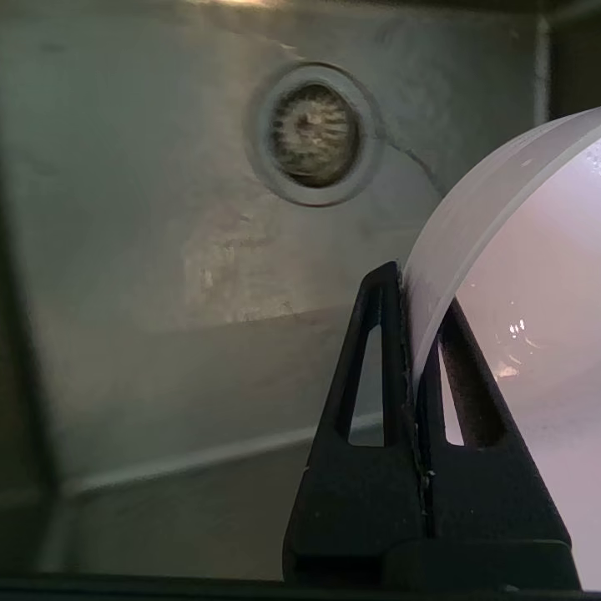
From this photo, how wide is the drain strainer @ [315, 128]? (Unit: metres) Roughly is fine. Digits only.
0.12
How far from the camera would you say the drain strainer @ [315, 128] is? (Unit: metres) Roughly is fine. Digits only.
0.47
